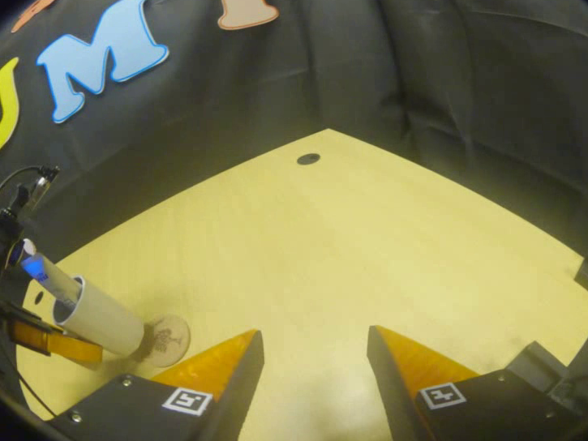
- In the actual world, point (221, 273) is how far from point (288, 334) (meters)? A rough figure will do.
- Estimated: 0.16 m.
- How far does the camera sit from point (472, 72) (meters)? A rough figure will do.
- Close to 0.36 m.
- What's the camera depth reading for point (288, 334) (meters)? A rough figure will do.
- Close to 0.27 m.
- Point (221, 273) vs point (530, 258), which is nearer the lens?
- point (530, 258)
- Please tell me the depth of point (436, 366) as seen from the camera. [meters] A rough figure will do.
- About 0.09 m from the camera.
- Range to point (497, 344) (meters)? A rough figure will do.
- The depth is 0.17 m.
